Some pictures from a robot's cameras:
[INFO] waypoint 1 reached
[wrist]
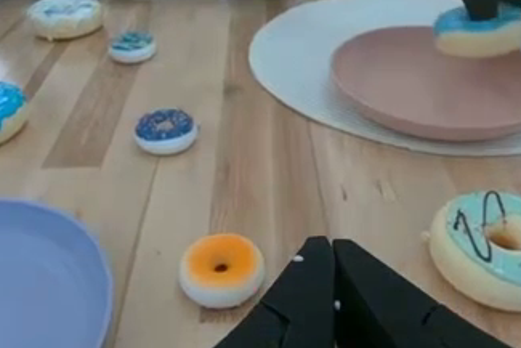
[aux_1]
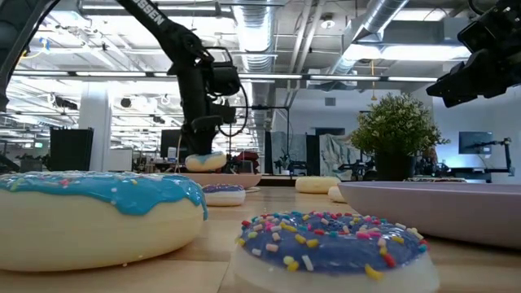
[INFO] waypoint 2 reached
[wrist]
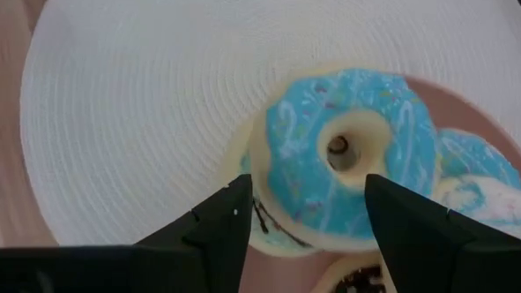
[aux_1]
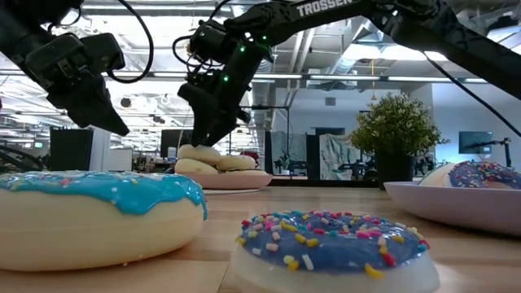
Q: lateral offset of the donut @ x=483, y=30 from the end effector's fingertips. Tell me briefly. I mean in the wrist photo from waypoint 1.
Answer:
I'd say 15.7 centimetres right.
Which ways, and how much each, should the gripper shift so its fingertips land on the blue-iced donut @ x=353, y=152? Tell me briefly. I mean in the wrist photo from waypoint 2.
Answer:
The fingertips need to go 2.2 centimetres right, 0.3 centimetres up and 2.4 centimetres forward.
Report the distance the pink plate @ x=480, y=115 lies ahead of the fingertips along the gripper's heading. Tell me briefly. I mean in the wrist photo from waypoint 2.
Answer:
Estimated 9.1 centimetres.
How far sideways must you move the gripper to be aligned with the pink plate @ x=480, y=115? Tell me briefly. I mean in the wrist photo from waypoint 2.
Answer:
12.4 centimetres right or so.
